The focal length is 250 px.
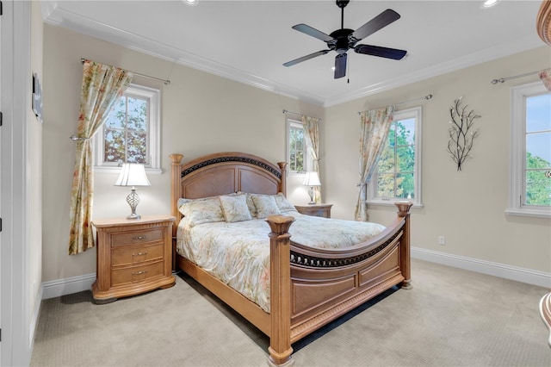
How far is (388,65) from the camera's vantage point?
3746 mm

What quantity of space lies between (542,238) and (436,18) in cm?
280

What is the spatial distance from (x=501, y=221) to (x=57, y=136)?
5.30 m

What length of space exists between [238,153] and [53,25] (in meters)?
2.48

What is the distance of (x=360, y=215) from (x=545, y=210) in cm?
231

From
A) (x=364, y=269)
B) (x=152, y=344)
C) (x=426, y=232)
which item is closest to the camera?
(x=152, y=344)

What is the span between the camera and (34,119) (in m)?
2.10

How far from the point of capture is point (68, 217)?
269 cm

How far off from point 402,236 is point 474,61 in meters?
2.65

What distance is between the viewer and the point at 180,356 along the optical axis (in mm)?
1739

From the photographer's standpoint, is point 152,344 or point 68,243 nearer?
point 152,344

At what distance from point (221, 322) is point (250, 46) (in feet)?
10.3

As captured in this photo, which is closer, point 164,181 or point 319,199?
point 164,181

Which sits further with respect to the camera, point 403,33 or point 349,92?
point 349,92

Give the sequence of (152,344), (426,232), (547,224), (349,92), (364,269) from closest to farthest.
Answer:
(152,344)
(364,269)
(547,224)
(426,232)
(349,92)

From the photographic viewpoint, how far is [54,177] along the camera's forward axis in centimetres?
262

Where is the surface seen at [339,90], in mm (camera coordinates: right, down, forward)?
(1222, -1780, 4832)

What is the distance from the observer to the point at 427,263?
12.4 feet

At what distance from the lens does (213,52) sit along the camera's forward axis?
3.41 meters

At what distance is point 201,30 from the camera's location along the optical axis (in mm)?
2924

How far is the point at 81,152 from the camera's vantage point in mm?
2682

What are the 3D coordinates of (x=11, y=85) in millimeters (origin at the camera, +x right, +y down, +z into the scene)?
(-1606, -595, 1544)

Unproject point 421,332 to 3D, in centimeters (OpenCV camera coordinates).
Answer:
(116, 118, 202)
